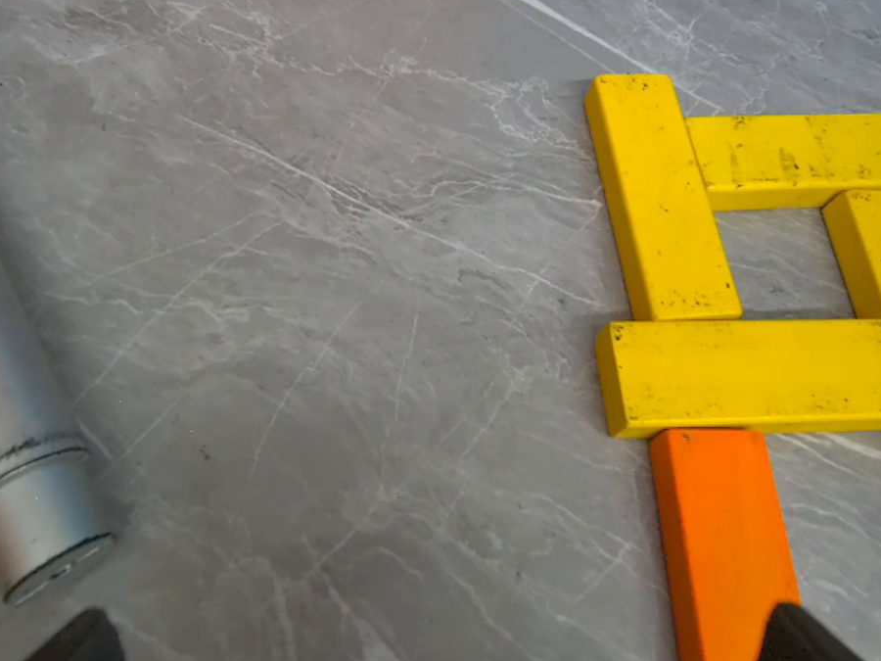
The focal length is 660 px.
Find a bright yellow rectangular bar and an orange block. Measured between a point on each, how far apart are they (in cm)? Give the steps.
Bright yellow rectangular bar: pixel (767, 375), depth ≈ 19.5 cm
Orange block: pixel (721, 514), depth ≈ 17.7 cm
Offset across the image ≈ 3.9 cm
Depth offset = 19.5 - 17.7 = 1.8 cm
Total distance = √(offset across the image² + depth offset²) = √(3.9² + 1.8²) = 4.3 cm
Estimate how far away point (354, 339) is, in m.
0.202
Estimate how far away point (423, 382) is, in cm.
19.8
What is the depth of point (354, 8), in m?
0.262
